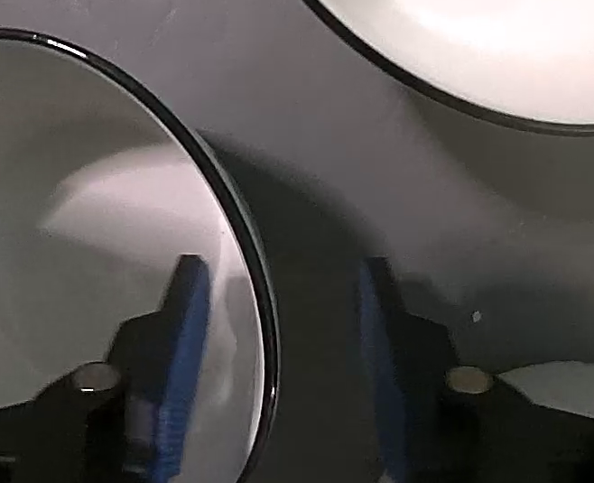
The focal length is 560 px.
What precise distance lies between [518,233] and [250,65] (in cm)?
8.0

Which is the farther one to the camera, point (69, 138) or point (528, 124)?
point (69, 138)

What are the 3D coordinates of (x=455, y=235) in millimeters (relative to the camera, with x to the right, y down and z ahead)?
(40, -1, 137)

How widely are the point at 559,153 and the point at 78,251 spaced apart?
0.423 feet

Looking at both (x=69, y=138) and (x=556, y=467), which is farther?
(x=69, y=138)

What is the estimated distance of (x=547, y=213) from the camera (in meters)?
0.133

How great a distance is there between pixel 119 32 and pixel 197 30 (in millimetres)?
22

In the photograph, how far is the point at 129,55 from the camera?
136 mm

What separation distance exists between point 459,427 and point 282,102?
0.289 feet

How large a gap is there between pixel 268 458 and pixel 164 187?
0.085 metres

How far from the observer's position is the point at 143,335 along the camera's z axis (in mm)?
92

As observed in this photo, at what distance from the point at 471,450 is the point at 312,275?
75 millimetres

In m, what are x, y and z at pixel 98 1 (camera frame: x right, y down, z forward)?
(-0.054, -0.063, 0.133)

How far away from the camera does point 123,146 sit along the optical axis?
0.134 meters

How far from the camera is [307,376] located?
5.94 inches

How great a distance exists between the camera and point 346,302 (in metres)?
0.145

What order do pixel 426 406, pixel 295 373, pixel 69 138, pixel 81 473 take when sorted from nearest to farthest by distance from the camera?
pixel 81 473, pixel 426 406, pixel 69 138, pixel 295 373

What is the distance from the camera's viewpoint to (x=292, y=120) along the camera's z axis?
5.33 inches

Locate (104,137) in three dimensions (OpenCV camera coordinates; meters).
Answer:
(-0.048, -0.025, 0.132)

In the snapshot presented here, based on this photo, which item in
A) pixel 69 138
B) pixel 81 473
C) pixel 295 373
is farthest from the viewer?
pixel 295 373

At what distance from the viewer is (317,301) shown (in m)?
0.146

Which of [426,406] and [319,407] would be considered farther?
[319,407]

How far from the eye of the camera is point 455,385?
8.6 cm
